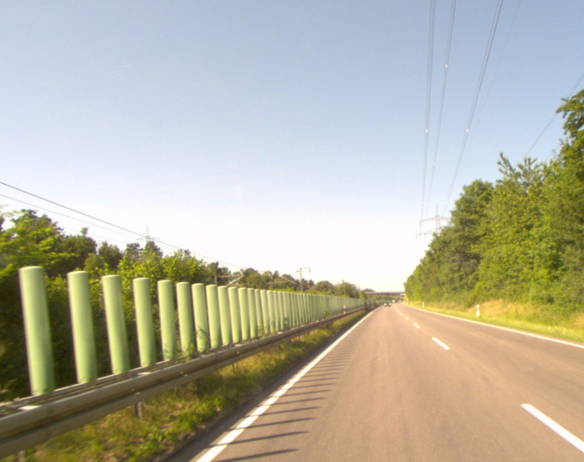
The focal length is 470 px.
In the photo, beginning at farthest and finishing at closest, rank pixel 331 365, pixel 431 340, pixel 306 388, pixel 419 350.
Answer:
1. pixel 431 340
2. pixel 419 350
3. pixel 331 365
4. pixel 306 388

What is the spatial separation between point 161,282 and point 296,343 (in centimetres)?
593

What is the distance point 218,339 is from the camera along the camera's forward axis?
9218 millimetres

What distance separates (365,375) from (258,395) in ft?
8.81

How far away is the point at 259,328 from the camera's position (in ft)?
40.7

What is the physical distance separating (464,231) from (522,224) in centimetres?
1463

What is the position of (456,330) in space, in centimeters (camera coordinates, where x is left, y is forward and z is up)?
(-814, 2154, -480)

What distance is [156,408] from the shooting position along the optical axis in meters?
7.11

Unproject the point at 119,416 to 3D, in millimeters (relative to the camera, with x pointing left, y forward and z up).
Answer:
(1795, 5235, -2005)

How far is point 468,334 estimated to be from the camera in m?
19.1

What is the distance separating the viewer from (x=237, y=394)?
832cm

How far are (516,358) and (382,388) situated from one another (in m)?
5.14

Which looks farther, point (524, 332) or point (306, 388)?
point (524, 332)

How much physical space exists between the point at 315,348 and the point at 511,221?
2626 cm

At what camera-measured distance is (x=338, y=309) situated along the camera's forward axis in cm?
3160

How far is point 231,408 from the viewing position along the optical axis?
24.2 feet

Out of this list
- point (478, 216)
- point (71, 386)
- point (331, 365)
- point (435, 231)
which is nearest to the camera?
point (71, 386)

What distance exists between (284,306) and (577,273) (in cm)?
1573

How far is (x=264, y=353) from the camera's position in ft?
36.7

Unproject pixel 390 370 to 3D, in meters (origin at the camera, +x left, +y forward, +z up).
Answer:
(-2.37, 10.54, -3.28)

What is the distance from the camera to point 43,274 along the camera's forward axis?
8.22 metres

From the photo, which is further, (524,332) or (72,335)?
(524,332)

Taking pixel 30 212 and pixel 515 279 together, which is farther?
pixel 30 212
